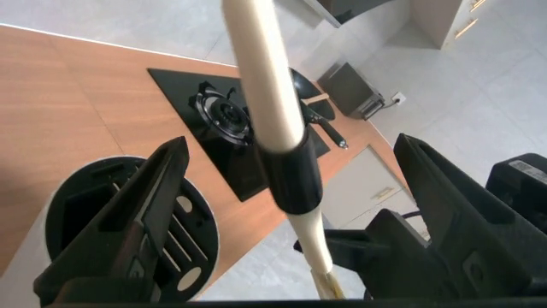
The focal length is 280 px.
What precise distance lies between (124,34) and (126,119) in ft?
0.761

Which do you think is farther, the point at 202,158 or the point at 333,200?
the point at 333,200

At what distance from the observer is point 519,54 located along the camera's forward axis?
5.177 ft

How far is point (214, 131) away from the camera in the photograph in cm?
69.6

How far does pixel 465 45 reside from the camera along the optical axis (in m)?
1.688

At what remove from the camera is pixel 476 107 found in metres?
1.702

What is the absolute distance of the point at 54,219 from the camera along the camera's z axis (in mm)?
184

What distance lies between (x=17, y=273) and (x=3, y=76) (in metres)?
0.388

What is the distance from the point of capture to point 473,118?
1.715m

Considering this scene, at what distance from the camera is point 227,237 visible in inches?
20.80

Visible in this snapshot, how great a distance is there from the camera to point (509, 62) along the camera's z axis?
160.0cm

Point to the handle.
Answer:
(267, 103)

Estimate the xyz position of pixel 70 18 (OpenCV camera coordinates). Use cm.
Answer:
(-39.9, -27.0, 53.8)

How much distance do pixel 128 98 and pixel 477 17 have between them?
6.476 feet

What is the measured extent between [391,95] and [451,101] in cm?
36.0

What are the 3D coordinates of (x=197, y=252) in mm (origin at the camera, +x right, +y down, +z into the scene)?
(-69, 86, 250)

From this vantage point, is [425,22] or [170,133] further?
[425,22]

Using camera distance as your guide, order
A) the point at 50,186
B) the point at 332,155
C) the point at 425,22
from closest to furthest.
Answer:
the point at 50,186
the point at 332,155
the point at 425,22

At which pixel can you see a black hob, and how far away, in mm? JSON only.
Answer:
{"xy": [228, 111], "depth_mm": 748}
